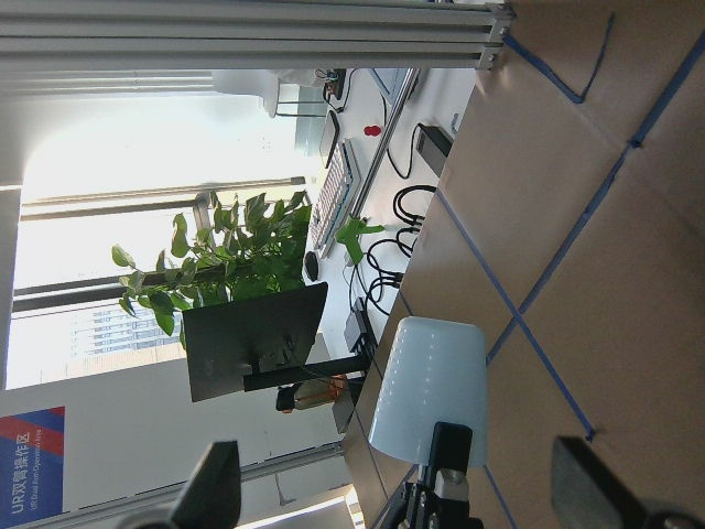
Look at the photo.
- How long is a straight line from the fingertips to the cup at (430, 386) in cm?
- 15.9 centimeters
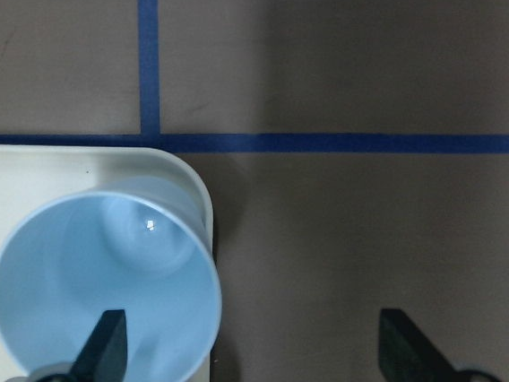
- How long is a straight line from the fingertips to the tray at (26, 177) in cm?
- 13.6 centimeters
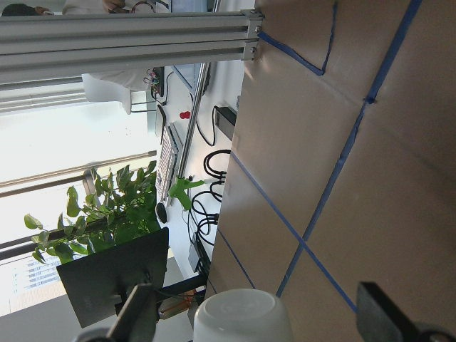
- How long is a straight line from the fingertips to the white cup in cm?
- 4.2 centimeters
